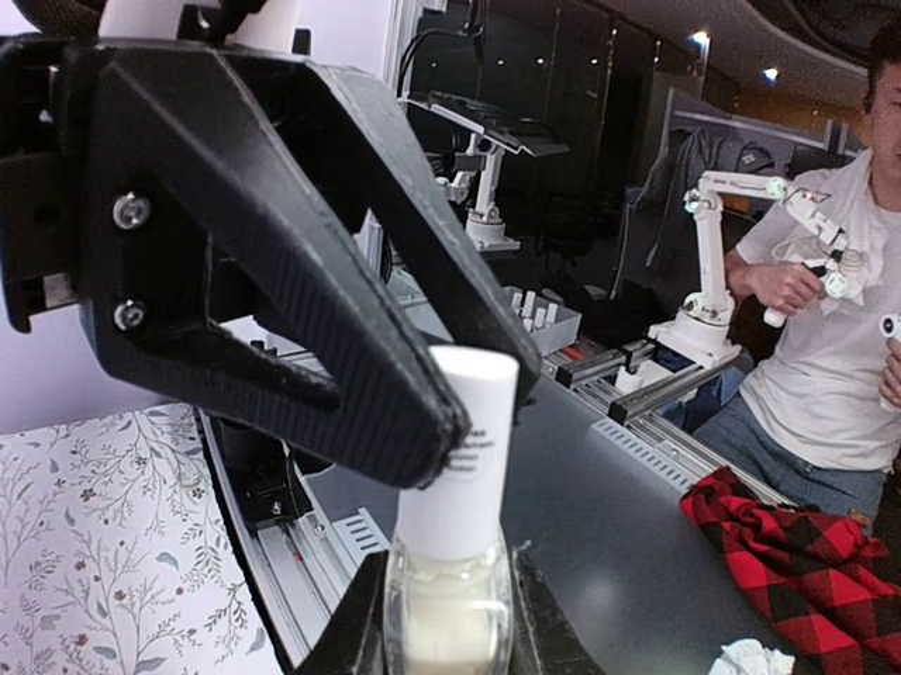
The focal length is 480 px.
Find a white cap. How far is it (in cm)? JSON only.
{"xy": [448, 521], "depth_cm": 6.5}
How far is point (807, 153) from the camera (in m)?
1.972
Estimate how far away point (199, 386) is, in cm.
7.8
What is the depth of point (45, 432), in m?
0.453
